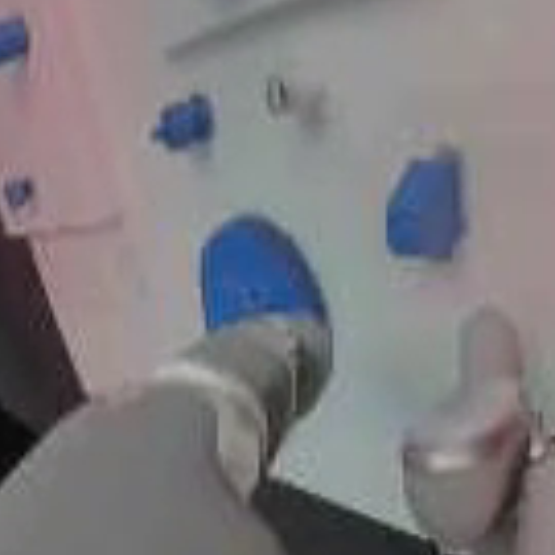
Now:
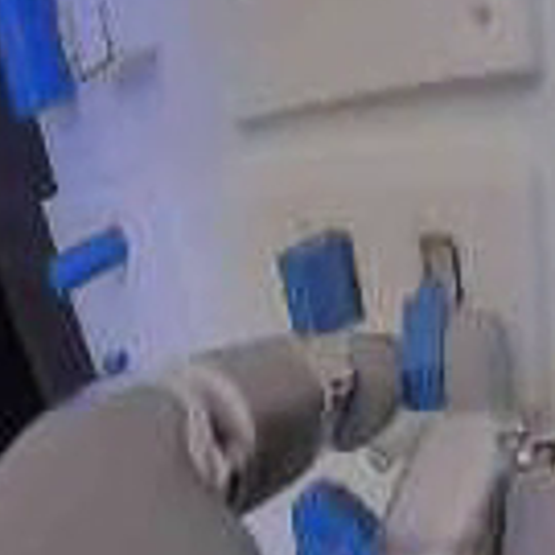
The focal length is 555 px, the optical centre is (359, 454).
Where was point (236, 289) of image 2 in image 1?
[129, 15]
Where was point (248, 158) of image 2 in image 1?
out of view
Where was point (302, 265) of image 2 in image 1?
out of view
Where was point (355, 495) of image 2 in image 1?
[262, 218]
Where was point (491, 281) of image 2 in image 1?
out of view
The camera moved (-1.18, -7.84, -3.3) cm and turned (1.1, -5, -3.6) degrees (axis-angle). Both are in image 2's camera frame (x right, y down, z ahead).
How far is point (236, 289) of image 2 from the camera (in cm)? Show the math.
Match in image 1: (129, 15)
Lens distortion: too large to triangulate
Estimated depth ≈ 21.4 cm
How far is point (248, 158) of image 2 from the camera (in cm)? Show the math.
Match in image 1: out of view, so can't triangulate
Estimated depth ≈ 17.8 cm
